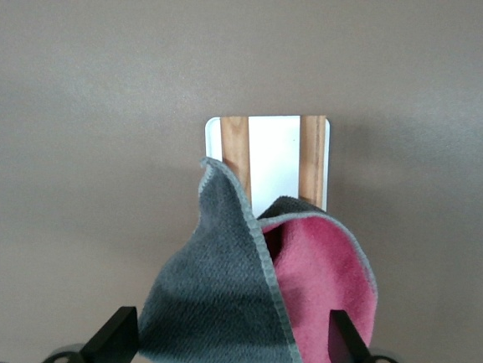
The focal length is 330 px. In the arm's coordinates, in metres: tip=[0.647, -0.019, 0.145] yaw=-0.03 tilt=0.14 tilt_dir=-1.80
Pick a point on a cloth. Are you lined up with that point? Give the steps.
Cloth: pixel (260, 294)
Going straight down, the gripper lands at: (234, 327)
Offset right in the image ≈ 0.014 m
Offset up in the image ≈ 0.028 m
Image right, in the arm's axes = (cos(yaw), sin(yaw)) = (cos(-0.03), sin(-0.03)) = (1.000, -0.030)
Image up, in the arm's axes = (-sin(yaw), cos(yaw)) = (0.030, 1.000)
Move = offset right · image right + offset up · image up = 0.014 · (1.000, -0.030) + 0.028 · (0.030, 1.000) = (0.015, 0.028) m
Target = tip + move = (0.647, -0.019) + (0.015, 0.028) = (0.662, 0.009) m
Distance to move = √(0.015² + 0.028²) = 0.032 m
Lined up (within 0.02 m)? 0.032 ≥ 0.02, so no
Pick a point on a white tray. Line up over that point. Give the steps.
White tray: pixel (274, 152)
Going straight down, the gripper lands at: (234, 327)
Offset right in the image ≈ 0.026 m
Offset up in the image ≈ 0.079 m
Image right, in the arm's axes = (cos(yaw), sin(yaw)) = (cos(-0.03), sin(-0.03)) = (1.000, -0.030)
Image up, in the arm's axes = (-sin(yaw), cos(yaw)) = (0.030, 1.000)
Move = offset right · image right + offset up · image up = 0.026 · (1.000, -0.030) + 0.079 · (0.030, 1.000) = (0.028, 0.078) m
Target = tip + move = (0.647, -0.019) + (0.028, 0.078) = (0.675, 0.059) m
Distance to move = √(0.028² + 0.078²) = 0.083 m
Lined up before moving (within 0.02 m)? 0.083 ≥ 0.02, so no
